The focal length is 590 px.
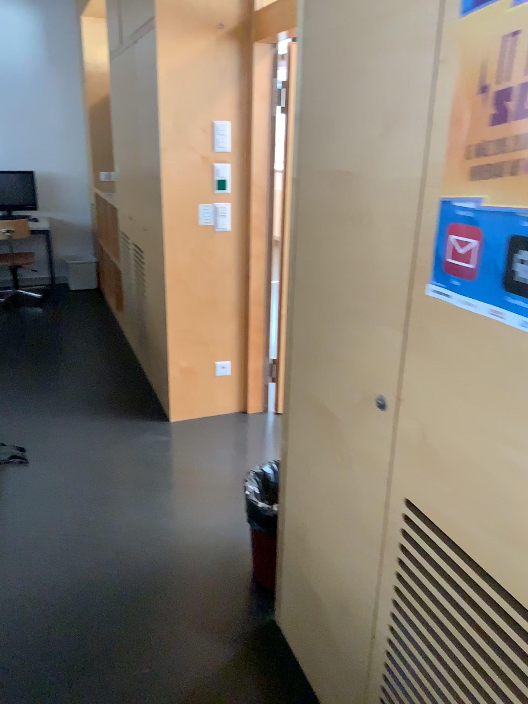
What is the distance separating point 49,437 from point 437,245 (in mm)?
2707

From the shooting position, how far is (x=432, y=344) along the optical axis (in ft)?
3.48

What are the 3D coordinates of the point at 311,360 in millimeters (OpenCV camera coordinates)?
(126, 42, 1540)

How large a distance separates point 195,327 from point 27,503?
1254mm

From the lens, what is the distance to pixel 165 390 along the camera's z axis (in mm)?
3391

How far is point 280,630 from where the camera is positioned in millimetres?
1950

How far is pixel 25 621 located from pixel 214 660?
2.19 ft

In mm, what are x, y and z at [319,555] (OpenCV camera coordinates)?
(155, 583, 1617)

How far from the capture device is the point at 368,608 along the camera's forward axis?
4.48ft

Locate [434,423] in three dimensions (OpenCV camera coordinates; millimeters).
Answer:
(315, 146, 1077)

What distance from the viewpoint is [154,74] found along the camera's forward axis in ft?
9.34

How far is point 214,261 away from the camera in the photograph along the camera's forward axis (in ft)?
10.6

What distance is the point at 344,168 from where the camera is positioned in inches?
50.7

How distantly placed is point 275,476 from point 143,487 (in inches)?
42.3

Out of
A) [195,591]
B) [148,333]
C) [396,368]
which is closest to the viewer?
[396,368]

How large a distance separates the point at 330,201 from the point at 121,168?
3209mm

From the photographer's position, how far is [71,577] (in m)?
2.18

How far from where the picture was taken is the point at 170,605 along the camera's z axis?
2062 millimetres

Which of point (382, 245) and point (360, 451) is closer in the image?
point (382, 245)

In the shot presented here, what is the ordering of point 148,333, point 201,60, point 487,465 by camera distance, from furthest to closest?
1. point 148,333
2. point 201,60
3. point 487,465

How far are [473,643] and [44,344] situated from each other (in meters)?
4.12

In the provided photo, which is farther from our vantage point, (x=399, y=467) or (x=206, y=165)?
(x=206, y=165)

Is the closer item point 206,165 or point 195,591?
point 195,591
